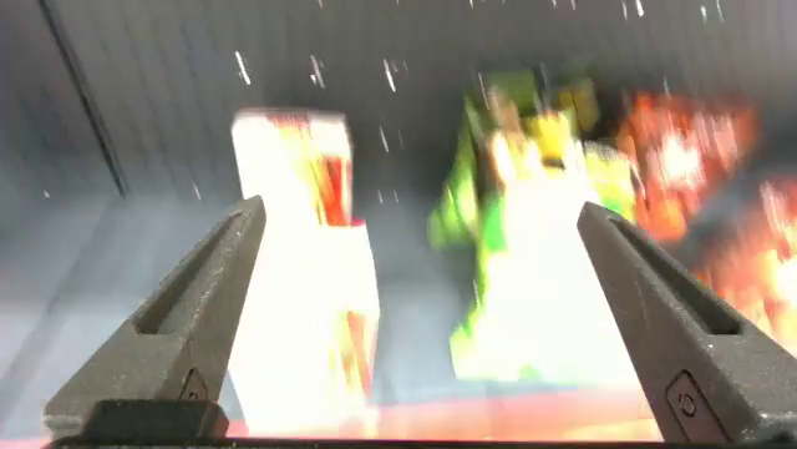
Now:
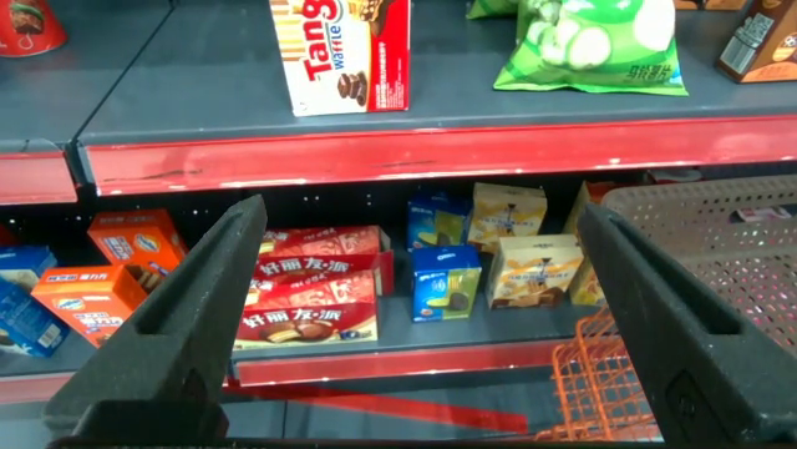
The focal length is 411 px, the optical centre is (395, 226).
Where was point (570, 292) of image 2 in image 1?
out of view
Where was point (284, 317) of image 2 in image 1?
out of view
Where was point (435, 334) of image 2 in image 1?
out of view
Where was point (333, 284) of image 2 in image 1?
out of view
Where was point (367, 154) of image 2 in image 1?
out of view
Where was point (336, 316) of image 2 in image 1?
out of view
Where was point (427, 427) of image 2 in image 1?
out of view
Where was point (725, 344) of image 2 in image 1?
on the gripper
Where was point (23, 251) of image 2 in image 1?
out of view
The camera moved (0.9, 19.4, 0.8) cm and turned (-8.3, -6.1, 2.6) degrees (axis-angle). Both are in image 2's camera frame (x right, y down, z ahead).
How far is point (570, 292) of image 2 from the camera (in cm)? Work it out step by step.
Match in image 1: out of view, so can't triangulate
Estimated depth ≈ 66.3 cm
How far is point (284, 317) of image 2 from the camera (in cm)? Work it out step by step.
Match in image 1: out of view, so can't triangulate
Estimated depth ≈ 54.4 cm
